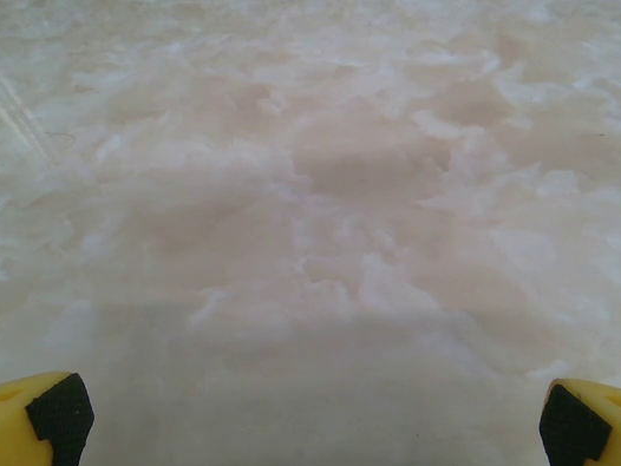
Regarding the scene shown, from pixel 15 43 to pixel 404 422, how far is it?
1.029ft

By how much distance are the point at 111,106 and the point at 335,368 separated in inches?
7.19

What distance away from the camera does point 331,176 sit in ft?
0.673

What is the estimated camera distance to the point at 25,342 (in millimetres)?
164

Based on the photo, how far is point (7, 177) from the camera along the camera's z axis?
0.707 feet

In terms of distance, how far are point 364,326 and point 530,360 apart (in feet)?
0.182

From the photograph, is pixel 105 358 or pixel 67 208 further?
pixel 67 208

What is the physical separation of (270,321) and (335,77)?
14.5 cm

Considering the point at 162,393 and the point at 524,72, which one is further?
the point at 524,72

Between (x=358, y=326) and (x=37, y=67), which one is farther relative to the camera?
(x=37, y=67)

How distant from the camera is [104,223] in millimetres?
195

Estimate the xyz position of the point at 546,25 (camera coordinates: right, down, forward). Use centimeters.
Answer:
(13.8, -12.2, 26.9)

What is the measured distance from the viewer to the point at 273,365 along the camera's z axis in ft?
0.510

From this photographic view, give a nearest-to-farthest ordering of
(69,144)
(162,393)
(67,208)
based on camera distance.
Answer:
1. (162,393)
2. (67,208)
3. (69,144)

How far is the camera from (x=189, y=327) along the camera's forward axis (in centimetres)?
16.5

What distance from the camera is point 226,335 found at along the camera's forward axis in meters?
0.163

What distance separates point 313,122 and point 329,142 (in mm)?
16

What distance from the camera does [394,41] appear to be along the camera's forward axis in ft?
0.873

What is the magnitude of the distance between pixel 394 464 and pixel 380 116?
0.156 m

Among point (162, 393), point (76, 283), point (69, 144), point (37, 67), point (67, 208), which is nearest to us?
point (162, 393)

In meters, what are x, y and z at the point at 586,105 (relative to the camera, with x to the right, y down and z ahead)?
(0.135, -0.062, 0.225)

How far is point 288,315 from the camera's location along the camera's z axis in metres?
0.166

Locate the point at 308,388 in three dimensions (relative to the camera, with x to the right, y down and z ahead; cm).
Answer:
(-0.1, 5.0, 15.0)
